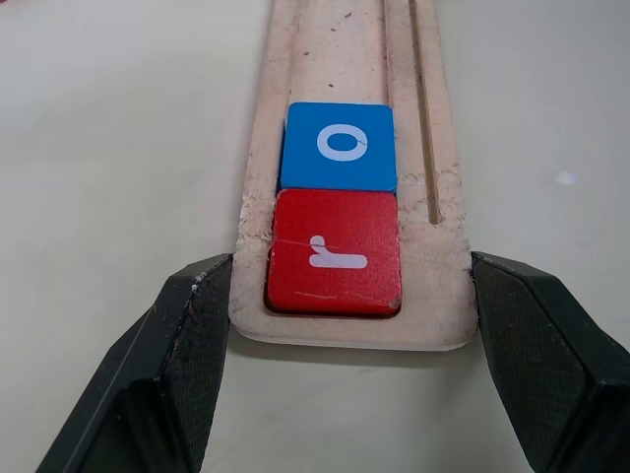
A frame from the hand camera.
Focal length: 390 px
**camera to the spot at column 323, row 380 distance pls
Answer in centimetres.**
9.1

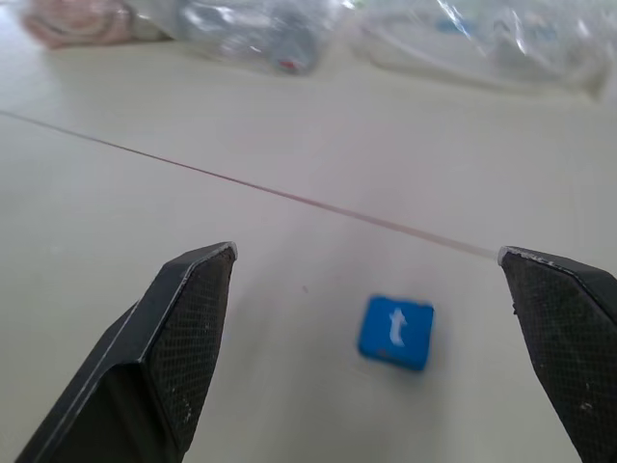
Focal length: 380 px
**camera to the spot at column 191, row 352 distance pls
Answer in centimetres.**
7.0

